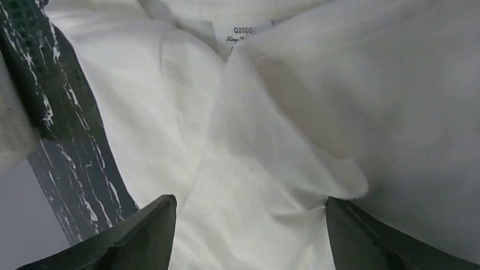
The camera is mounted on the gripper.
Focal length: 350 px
Rotate the picture 90 degrees anticlockwise: which edge, bottom or top, is the white t-shirt near (x=379, y=87) now closer to? Return JSON.

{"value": "top"}

Reading the photo right to left like a line of Arabic text, do you come to the white t-shirt near (x=379, y=87) before or after the photo's centre? Return JSON.

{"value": "before"}

